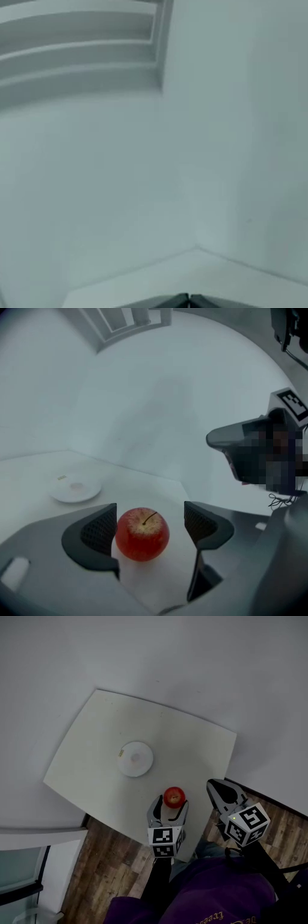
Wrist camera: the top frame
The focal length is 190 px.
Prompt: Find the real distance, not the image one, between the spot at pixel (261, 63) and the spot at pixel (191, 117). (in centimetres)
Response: 35.9 cm.

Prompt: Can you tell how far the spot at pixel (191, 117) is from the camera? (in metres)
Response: 0.735 m.

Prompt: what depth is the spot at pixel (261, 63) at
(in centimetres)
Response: 40.0 cm.

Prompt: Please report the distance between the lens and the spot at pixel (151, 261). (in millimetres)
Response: 744 mm.

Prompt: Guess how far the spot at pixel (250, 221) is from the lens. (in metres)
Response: 0.456 m.

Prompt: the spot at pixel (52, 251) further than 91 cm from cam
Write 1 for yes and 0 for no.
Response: 0

